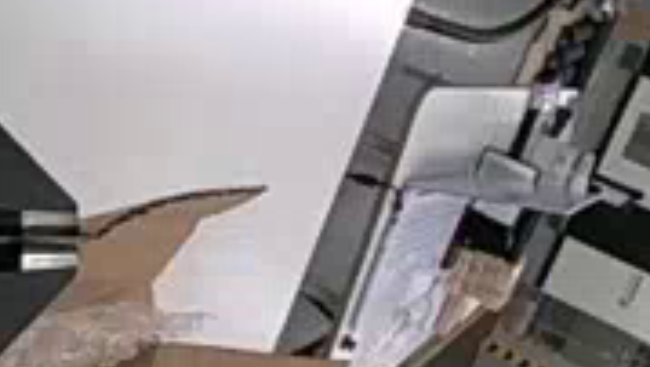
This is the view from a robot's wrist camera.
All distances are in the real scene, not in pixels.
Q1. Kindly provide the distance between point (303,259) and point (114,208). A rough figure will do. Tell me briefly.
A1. 234 mm

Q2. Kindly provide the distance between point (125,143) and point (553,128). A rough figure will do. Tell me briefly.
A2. 1466 mm

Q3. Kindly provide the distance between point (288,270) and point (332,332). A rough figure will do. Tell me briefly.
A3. 581 mm

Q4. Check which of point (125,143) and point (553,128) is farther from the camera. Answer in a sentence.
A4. Point (553,128) is further.

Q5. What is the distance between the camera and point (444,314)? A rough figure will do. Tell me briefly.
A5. Maybe 1717 mm.

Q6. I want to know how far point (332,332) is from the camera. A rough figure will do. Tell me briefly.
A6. Close to 1147 mm.

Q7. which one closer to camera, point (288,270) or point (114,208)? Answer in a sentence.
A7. Point (114,208) sits closer.

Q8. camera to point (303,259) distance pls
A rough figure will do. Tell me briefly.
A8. 601 mm, roughly.

